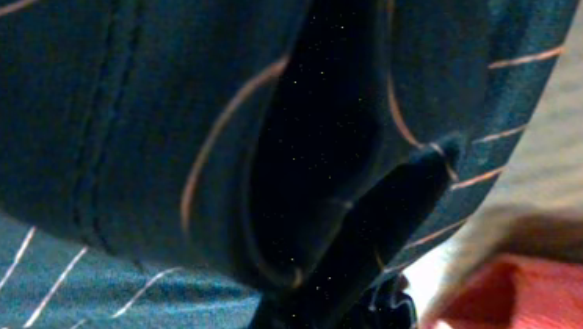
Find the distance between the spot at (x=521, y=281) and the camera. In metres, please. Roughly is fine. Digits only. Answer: 0.08
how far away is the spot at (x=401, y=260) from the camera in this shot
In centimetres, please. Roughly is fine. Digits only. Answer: 8
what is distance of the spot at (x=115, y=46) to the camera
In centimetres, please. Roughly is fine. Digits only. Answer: 6
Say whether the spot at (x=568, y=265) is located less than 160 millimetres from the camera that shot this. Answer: Yep.
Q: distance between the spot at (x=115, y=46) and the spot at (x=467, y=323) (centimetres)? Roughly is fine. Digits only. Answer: 7
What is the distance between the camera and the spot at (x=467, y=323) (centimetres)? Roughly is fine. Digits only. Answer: 9
